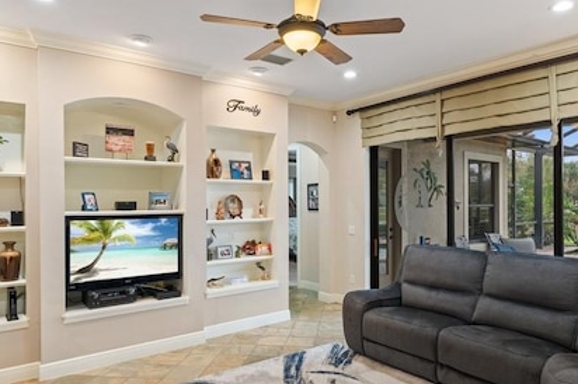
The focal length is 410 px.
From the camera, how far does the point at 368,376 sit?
11.3 ft

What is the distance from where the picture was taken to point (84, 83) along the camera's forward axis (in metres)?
3.91

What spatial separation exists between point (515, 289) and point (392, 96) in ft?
10.3

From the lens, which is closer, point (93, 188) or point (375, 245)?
point (93, 188)

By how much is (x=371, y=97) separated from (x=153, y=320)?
3.97 m

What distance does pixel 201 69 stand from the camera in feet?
14.8

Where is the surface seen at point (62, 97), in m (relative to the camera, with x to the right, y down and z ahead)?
(-2.03, -0.84, 3.79)

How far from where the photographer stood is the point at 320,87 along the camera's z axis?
5.33 meters

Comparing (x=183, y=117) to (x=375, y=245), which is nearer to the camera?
(x=183, y=117)

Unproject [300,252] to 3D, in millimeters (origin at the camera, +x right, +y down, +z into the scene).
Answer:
(223, 1109, 7366)

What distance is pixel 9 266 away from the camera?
3.61 metres

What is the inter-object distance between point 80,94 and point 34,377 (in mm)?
2559

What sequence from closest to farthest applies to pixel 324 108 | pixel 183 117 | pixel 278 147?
1. pixel 183 117
2. pixel 278 147
3. pixel 324 108

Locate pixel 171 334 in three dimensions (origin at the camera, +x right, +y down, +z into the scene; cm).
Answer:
(-123, 150, 431)

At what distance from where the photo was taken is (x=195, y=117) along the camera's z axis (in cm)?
455

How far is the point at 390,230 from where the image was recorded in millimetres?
6488

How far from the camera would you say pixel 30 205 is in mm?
3655

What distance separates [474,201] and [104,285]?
4556 millimetres

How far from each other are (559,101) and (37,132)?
189 inches

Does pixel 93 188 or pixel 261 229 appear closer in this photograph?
pixel 93 188

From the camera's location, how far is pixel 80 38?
3.77m

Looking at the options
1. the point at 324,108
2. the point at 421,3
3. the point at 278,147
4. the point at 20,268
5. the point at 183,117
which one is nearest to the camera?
the point at 421,3

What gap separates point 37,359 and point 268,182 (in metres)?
2.99
